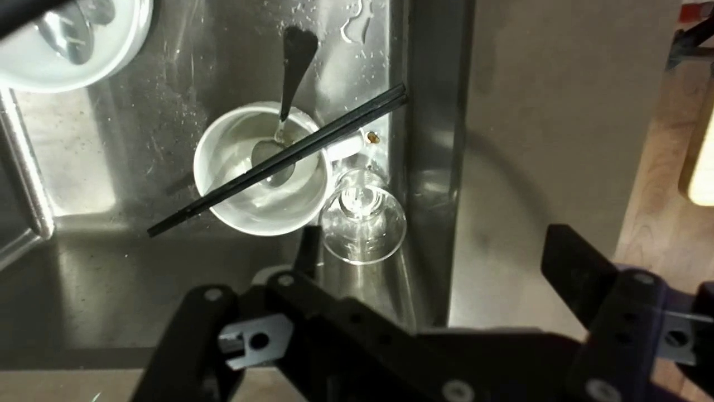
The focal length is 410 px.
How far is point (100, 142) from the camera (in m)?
0.41
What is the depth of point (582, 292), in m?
0.13
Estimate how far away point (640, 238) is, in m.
1.25
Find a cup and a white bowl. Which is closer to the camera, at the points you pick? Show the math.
Cup: at (363, 218), depth ≈ 42.2 cm
White bowl: at (35, 70), depth ≈ 32.8 cm
Depths: 32.8 < 42.2
Closer: white bowl
